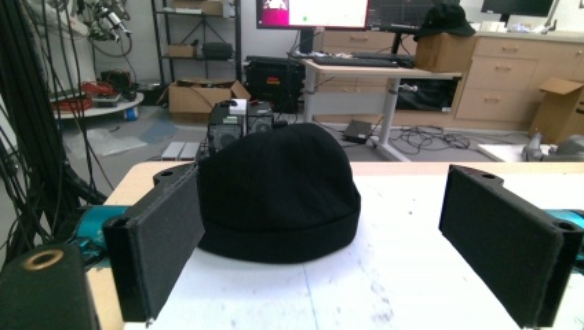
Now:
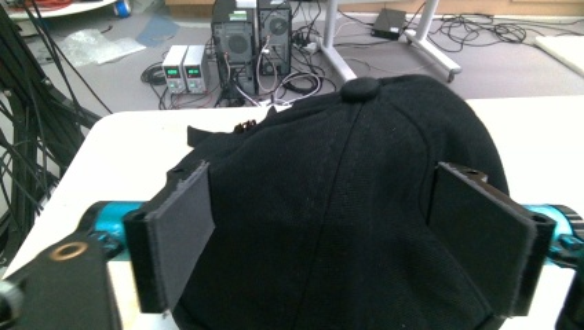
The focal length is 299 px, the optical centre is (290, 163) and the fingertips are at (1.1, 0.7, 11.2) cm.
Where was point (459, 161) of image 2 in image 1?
[320, 152]
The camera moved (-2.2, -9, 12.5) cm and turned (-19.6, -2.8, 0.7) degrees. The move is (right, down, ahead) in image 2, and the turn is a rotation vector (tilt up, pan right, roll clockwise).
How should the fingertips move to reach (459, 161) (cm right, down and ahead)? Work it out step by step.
Match in image 1: (320, 152)
Lens distortion: small
Without the rotation = (320, 152) rotated by (19.6, 2.8, -0.7) degrees = (337, 43)
Disparity in x = 337 − 459 = -122 px
Pixels from centre = 337 − 290 = 47 px
Depth = (focal length × move right − pixels from centre × move ahead) / disparity = (299 × (-2.2) − 47 × 12.5) / (-122) = (-657.8 − 587.5) / (-122) = -1245.3 / (-122) = 10.2 cm
Right of the camera = (x − centre x) × depth / focal length = (459 − 290) × 10.2 / 299 = 5.8 cm
Down from the camera = (y − centre y) × depth / focal length = (161 − 163) × 10.2 / 299 = -0.1 cm
From the fingertips = (right, down, depth) − fingertips = (5.8, -0.1, 10.2) − (1.1, 0.7, 11.2) = (4.7, -0.8, -1.0) cm
Is that point where the fingertips would close? maybe
